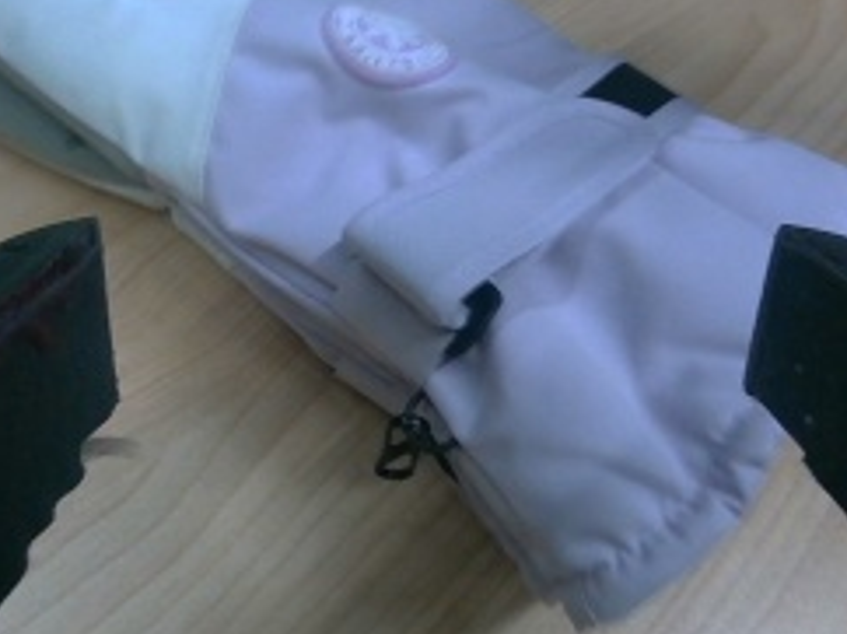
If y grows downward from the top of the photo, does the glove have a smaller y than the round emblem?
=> no
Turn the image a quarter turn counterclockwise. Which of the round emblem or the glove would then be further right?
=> the glove
